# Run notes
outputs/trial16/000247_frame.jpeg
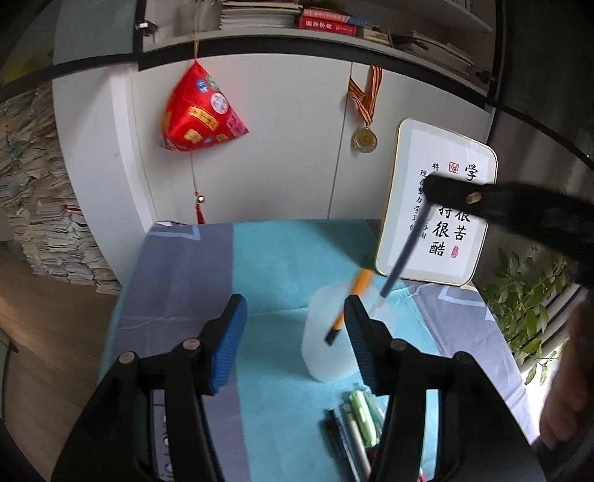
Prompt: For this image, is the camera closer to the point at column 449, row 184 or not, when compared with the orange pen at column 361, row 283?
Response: yes

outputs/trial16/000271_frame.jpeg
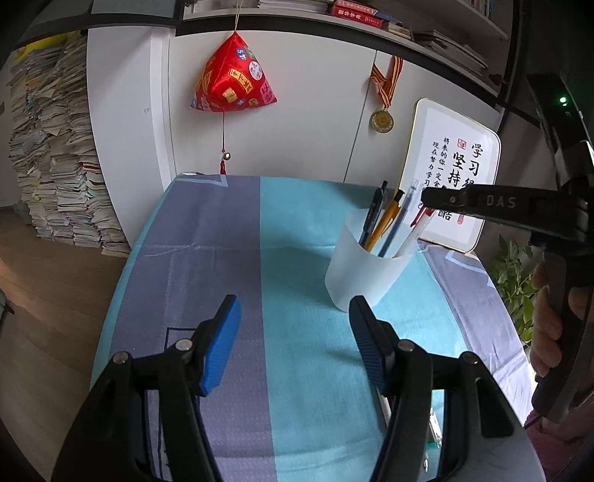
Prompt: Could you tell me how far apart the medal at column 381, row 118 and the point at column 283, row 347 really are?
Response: ~59.6 cm

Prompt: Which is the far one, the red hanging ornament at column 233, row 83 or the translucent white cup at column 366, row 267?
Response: the red hanging ornament

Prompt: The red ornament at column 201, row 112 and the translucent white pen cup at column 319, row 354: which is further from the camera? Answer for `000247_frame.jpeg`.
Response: the red ornament

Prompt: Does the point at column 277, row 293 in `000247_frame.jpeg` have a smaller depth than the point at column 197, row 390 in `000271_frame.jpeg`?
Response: no

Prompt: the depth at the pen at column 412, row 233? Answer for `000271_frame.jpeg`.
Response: ~19.7 cm

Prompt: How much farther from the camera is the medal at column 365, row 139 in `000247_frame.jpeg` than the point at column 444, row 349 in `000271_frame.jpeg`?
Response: 30.7 cm

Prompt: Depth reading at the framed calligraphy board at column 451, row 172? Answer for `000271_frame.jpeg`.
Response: ~31.4 cm

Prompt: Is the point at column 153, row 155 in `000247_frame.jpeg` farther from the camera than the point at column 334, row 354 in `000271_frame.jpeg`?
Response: yes

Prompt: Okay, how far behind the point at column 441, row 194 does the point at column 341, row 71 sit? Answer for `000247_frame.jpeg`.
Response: ~30.8 cm

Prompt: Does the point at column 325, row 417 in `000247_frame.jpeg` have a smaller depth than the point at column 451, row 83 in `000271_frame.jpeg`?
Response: yes

